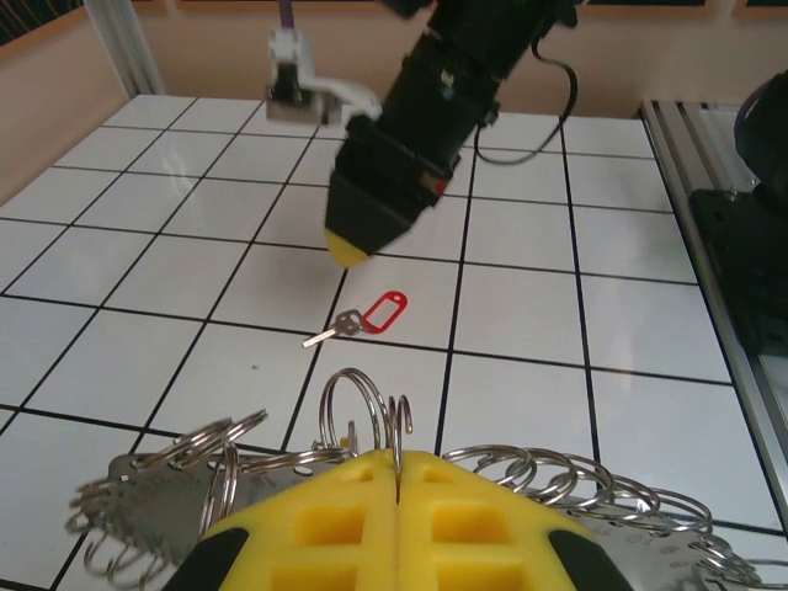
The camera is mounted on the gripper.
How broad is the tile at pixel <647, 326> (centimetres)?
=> 9.6
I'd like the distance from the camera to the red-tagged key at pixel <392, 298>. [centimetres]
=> 40.9
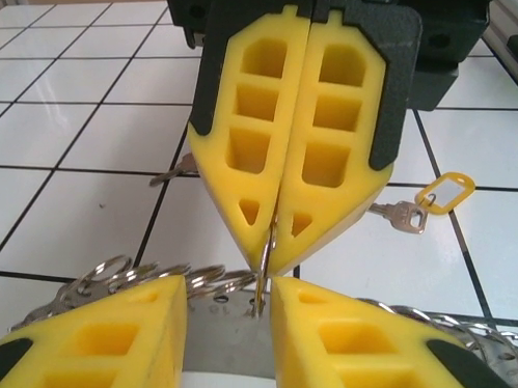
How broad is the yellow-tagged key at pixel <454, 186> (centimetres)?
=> 2.2
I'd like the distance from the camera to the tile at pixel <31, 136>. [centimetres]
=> 38.3
